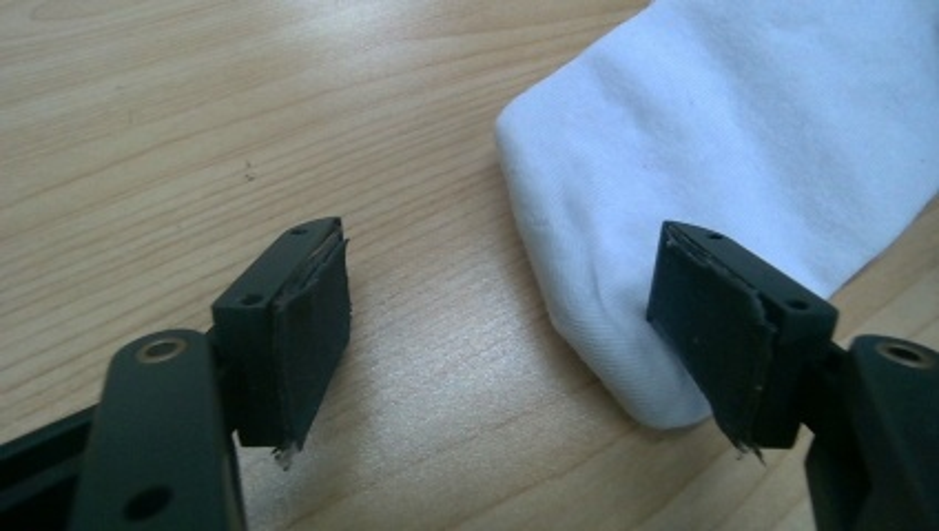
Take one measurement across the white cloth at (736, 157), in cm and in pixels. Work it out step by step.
True size ≈ 8.2 cm
Opposite edges: (616, 29), (849, 278)
Size in the image = √((849 − 616)² + (278 − 29)²) = 341 px
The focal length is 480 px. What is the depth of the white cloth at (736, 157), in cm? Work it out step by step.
Depth = focal length × true size / size in the image = 480 × 8.2 / 341 = 11.5 cm
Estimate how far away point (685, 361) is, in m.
0.084
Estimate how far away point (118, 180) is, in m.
0.117
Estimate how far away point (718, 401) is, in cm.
7.6
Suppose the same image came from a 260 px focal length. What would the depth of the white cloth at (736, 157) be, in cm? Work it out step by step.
Depth = focal length × true size / size in the image = 260 × 8.2 / 341 = 6.3 cm
